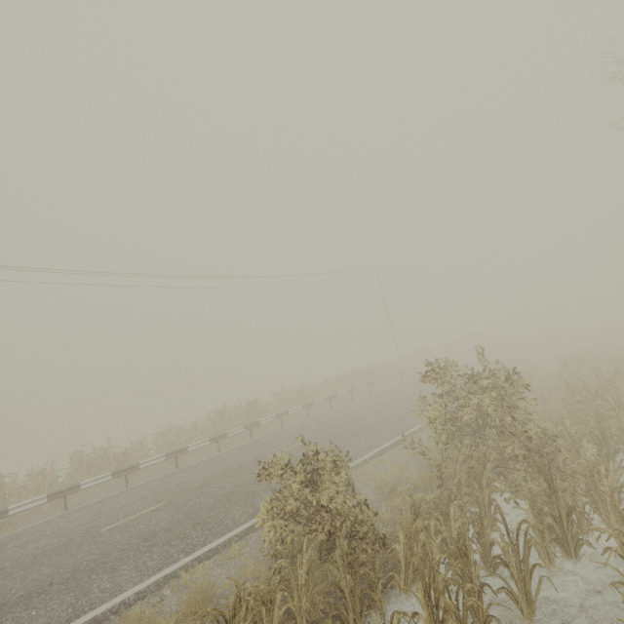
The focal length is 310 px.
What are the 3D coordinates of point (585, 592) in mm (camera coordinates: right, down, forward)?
(4609, 4724, 5258)

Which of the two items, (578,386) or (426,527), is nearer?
(426,527)

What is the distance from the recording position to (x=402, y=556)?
5.54m

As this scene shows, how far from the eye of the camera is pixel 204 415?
32438mm

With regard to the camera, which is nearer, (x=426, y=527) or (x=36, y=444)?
(x=426, y=527)

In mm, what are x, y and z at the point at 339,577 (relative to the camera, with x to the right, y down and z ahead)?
(461, 4408, 5176)

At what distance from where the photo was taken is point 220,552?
7.53 meters

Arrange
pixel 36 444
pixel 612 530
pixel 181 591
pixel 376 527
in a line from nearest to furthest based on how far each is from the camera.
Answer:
pixel 612 530
pixel 181 591
pixel 376 527
pixel 36 444

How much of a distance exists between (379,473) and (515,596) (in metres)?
5.04

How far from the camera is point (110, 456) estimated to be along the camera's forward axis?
14.7 m

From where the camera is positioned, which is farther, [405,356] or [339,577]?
[405,356]

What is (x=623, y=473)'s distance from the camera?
841cm

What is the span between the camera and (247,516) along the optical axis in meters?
8.70

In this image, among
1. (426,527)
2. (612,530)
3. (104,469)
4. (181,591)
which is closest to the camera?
(612,530)

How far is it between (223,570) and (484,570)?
5.42m

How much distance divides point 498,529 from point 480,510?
0.93 meters
